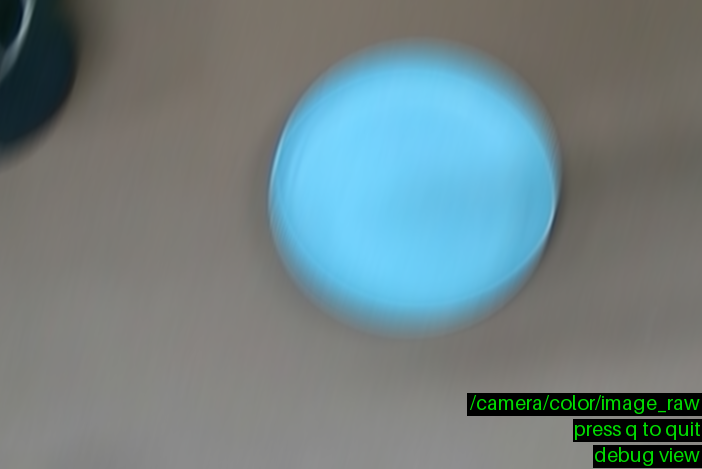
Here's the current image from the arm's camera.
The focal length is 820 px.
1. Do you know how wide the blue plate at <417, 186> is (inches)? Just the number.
8.1
